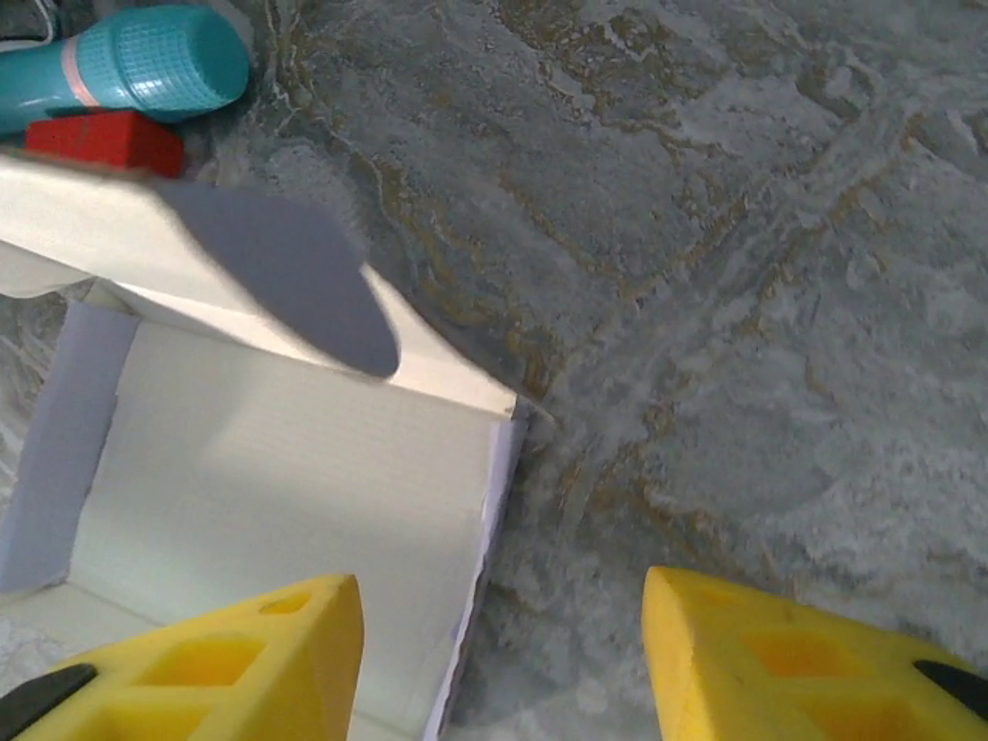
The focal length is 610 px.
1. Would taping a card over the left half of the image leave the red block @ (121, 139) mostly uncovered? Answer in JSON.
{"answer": "no"}
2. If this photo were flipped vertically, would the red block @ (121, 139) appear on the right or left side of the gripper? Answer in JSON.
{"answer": "left"}
